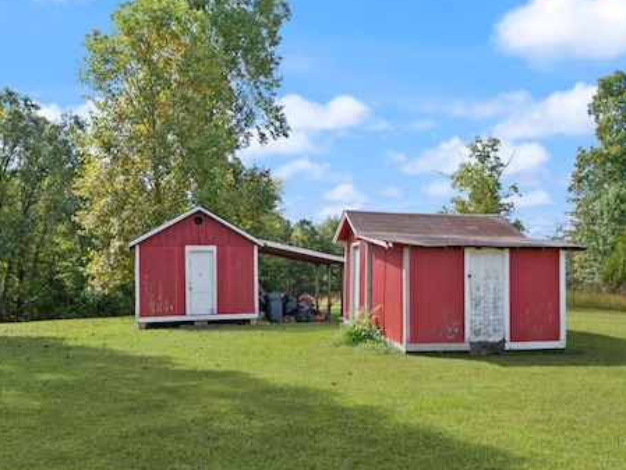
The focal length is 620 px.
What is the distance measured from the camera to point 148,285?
15.7 m

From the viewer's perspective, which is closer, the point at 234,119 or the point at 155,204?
the point at 155,204

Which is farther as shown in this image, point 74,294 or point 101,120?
point 74,294

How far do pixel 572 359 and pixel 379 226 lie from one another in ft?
16.6

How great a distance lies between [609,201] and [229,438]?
104ft

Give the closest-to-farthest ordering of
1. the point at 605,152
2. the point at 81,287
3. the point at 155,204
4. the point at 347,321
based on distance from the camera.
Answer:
the point at 347,321 → the point at 155,204 → the point at 81,287 → the point at 605,152

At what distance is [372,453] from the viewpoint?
487 cm

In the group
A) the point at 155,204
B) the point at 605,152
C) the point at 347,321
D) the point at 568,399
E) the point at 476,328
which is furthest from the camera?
the point at 605,152

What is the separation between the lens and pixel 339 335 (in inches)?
478

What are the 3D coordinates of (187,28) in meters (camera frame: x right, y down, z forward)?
(-4.50, -7.39, 22.83)

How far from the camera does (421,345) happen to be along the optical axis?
10.8 m

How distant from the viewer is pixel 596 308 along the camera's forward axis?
76.8 ft

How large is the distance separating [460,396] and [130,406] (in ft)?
12.0

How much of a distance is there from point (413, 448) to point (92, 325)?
13.8 m

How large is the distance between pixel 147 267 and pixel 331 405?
10223mm

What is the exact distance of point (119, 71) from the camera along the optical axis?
21.9 meters

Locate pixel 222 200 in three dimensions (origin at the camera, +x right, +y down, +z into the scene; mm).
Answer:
(-3200, -1222, 22238)

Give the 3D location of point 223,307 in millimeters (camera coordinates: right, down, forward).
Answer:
(-2302, 1880, 16137)

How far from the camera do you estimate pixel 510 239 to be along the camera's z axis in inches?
495

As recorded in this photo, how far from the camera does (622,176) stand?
35909 millimetres

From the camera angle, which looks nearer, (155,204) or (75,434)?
(75,434)

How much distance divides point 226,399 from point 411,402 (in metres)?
2.03

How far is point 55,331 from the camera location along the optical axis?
15.2 m
